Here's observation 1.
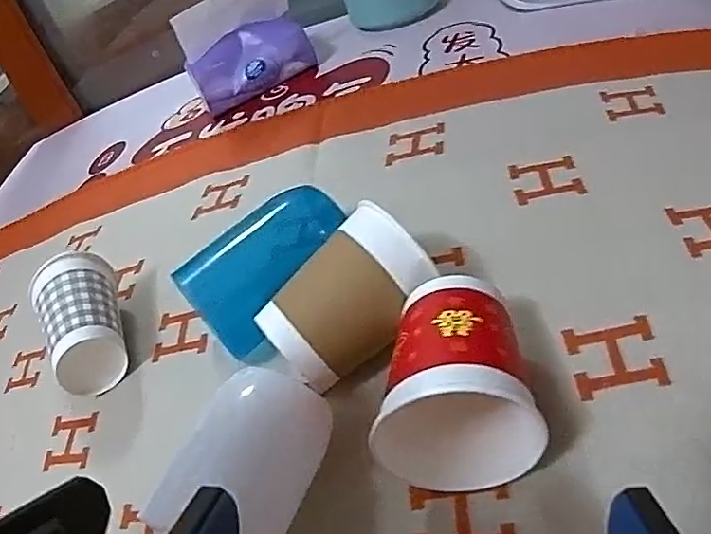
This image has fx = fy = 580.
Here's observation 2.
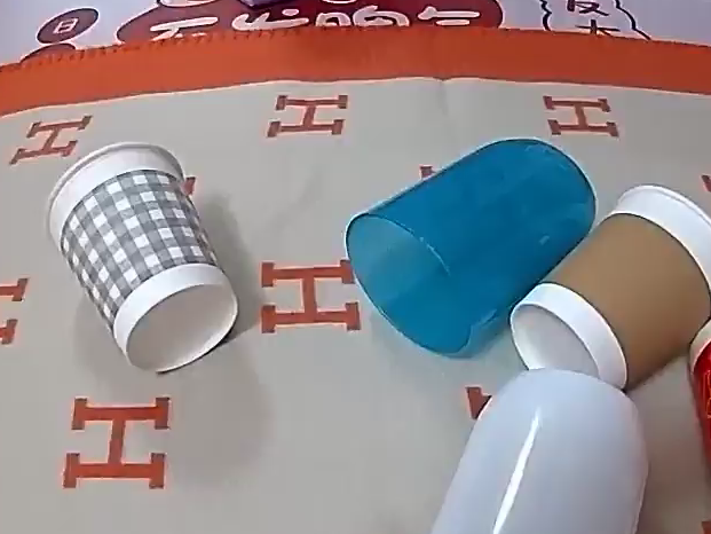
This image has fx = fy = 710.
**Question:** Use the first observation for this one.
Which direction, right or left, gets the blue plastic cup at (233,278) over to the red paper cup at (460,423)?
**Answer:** right

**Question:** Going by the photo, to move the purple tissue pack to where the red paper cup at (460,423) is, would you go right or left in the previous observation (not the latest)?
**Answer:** right

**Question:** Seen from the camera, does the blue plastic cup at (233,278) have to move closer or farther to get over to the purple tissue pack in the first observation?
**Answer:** farther

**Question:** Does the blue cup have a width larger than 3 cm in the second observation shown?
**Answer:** yes

